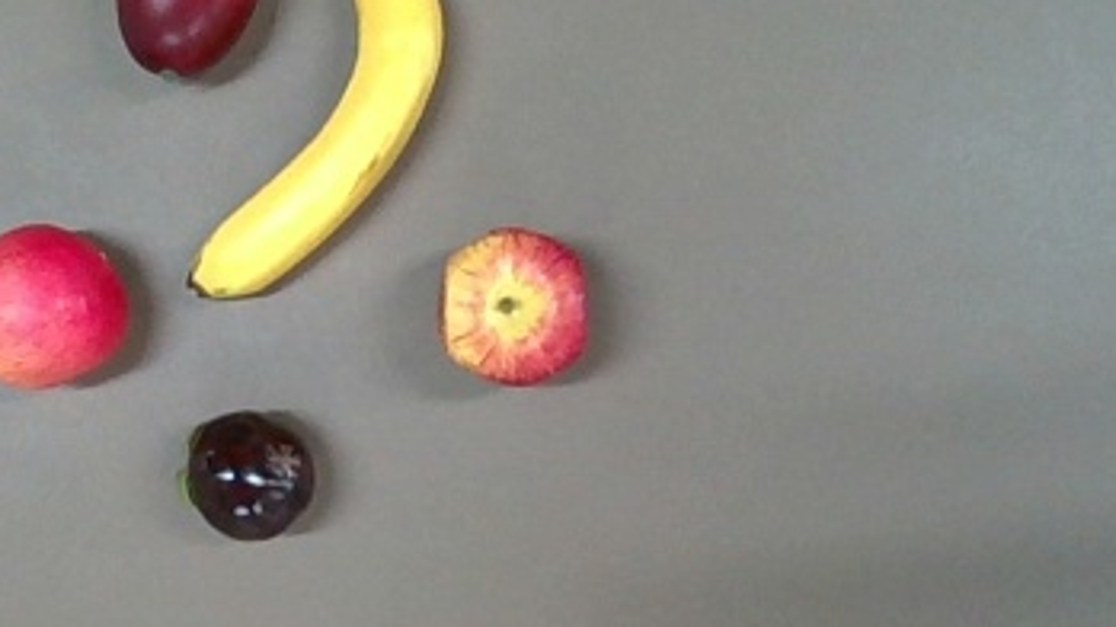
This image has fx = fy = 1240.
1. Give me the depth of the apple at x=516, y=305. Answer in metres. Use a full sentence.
Relative to the camera, the apple at x=516, y=305 sits at a depth of 0.534 metres.
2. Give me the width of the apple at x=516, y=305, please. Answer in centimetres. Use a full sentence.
The width of the apple at x=516, y=305 is 6.3 centimetres.
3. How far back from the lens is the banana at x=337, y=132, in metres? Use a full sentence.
The banana at x=337, y=132 is at a depth of 0.560 metres.
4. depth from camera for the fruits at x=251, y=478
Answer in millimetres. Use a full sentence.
Measured from the camera, the fruits at x=251, y=478 is 567 millimetres away.
